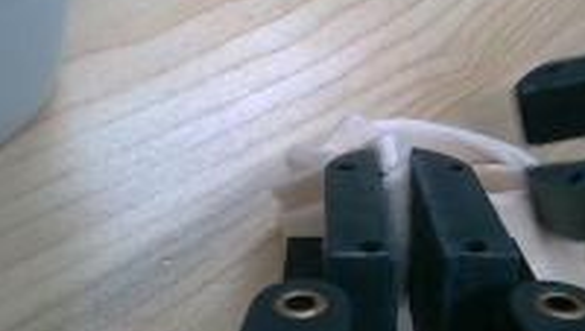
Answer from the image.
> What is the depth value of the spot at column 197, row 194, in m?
About 0.157 metres
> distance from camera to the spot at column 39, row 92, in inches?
About 5.6 inches
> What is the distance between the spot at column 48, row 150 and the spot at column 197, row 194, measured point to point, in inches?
About 1.4 inches
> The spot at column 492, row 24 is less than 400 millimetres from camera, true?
Yes
